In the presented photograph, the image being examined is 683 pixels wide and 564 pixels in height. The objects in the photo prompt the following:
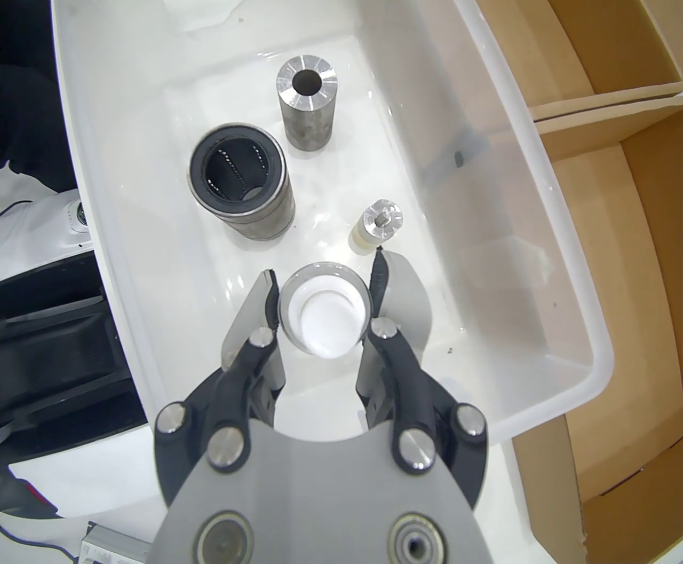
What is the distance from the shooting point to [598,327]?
10.6cm

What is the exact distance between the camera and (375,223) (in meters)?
0.157

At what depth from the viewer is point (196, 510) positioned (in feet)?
0.153

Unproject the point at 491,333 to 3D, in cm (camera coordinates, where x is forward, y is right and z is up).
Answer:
(17.5, 11.3, -4.5)

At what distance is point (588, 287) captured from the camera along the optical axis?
106mm

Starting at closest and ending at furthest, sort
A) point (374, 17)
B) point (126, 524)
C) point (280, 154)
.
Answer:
point (280, 154)
point (374, 17)
point (126, 524)

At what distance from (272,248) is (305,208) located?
4.0 centimetres

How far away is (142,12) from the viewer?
0.470 feet

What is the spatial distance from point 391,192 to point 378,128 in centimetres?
5.4

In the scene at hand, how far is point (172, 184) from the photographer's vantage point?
0.190 metres

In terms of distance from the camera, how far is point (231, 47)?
190 millimetres

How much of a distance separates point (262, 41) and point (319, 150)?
0.315 feet

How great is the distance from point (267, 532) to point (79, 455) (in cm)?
59.7

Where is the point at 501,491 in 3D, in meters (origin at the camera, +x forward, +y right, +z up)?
(0.195, 0.143, -0.186)

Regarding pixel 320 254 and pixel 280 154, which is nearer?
pixel 280 154

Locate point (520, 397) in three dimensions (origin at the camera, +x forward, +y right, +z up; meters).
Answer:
(0.120, 0.095, -0.064)

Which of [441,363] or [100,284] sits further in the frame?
[100,284]

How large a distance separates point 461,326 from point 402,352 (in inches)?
5.72

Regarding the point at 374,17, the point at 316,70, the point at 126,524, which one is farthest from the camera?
the point at 126,524

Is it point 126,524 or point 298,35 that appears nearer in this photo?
point 298,35

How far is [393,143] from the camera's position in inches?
8.11

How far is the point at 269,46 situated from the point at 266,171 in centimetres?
12.9

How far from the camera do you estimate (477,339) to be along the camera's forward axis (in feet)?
0.631
